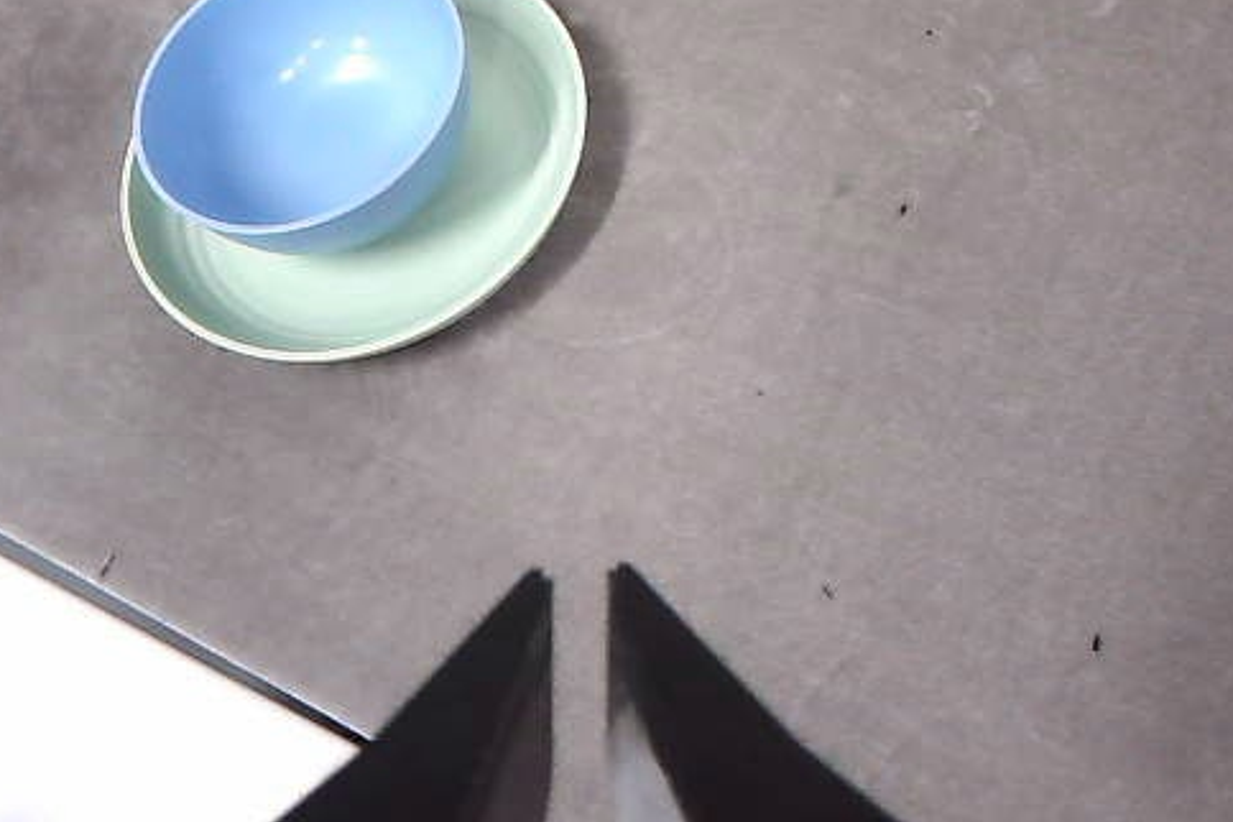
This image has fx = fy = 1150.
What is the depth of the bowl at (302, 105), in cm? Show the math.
Actual size ≈ 13.2 cm
Edges: (139, 98), (465, 98)
Apparent size = 465 − 139 = 326 px
Depth = focal length × actual size ÷ apparent size = 1150 × 13.2 ÷ 326 = 46.6 cm
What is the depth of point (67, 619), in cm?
43.1
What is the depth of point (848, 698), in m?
0.365
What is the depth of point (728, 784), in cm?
7.9
